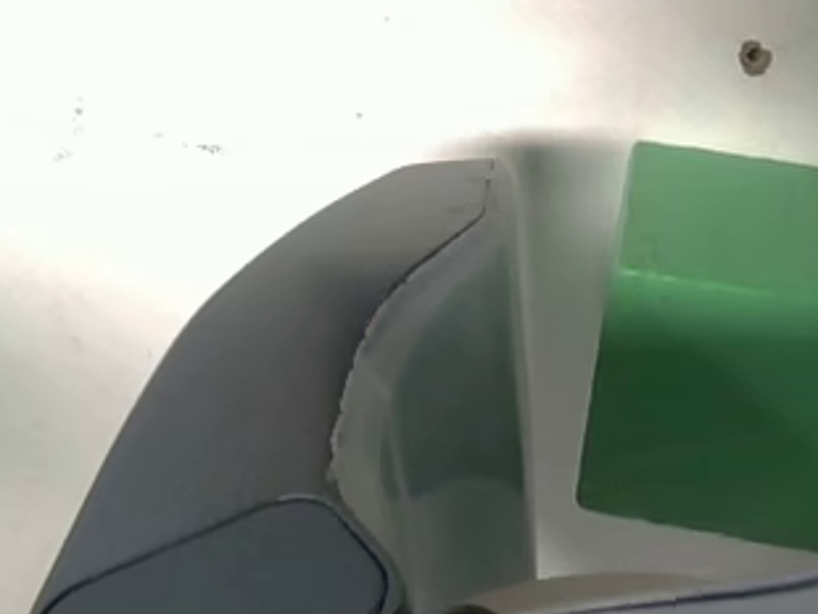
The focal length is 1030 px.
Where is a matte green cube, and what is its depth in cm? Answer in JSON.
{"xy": [774, 328], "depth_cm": 12.0}
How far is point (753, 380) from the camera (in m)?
0.122
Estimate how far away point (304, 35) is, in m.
0.159
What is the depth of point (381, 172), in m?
0.168
